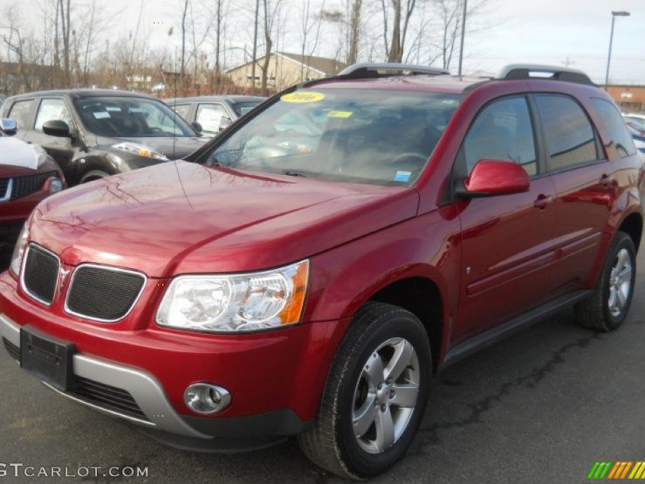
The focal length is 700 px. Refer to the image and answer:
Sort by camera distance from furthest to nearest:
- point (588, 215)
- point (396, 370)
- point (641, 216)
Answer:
point (641, 216)
point (588, 215)
point (396, 370)

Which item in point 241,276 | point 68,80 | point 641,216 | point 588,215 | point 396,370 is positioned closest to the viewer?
point 241,276

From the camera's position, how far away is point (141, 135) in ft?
27.2

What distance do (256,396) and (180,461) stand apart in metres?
0.80

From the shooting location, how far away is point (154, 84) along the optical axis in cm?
2116

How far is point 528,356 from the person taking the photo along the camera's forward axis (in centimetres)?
466

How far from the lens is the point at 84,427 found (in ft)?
11.1

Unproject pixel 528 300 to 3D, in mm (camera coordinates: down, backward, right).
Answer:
(348, -4112, 1215)

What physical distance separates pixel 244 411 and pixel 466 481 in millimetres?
1118

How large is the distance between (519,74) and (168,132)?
5389mm

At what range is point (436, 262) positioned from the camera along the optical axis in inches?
127

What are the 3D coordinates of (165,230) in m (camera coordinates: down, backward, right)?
(-0.05, -2.83, -0.63)

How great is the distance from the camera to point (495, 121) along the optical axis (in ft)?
12.7

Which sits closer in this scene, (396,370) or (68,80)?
(396,370)

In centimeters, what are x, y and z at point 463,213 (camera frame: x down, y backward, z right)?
(-14, -343, 69)

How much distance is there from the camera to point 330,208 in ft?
9.84

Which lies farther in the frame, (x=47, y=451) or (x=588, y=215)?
(x=588, y=215)

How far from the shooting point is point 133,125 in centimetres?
842

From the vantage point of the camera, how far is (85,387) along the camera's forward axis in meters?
2.76

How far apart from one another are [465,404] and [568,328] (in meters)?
1.82

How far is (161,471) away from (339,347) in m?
0.99

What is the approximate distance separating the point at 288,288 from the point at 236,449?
2.11 ft

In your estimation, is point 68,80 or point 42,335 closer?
point 42,335
